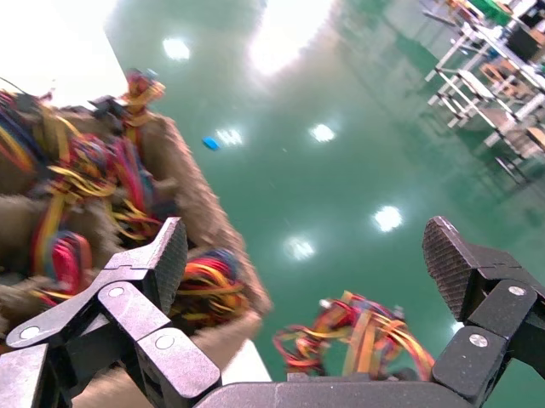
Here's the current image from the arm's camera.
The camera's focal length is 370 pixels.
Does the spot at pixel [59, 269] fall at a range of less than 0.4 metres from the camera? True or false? True.
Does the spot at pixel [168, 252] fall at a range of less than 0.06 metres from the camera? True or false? False.
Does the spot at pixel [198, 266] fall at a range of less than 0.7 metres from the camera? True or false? True.
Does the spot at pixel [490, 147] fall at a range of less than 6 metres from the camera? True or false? True.
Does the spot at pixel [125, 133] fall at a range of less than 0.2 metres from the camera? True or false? False.
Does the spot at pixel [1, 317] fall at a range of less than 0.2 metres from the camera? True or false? False.
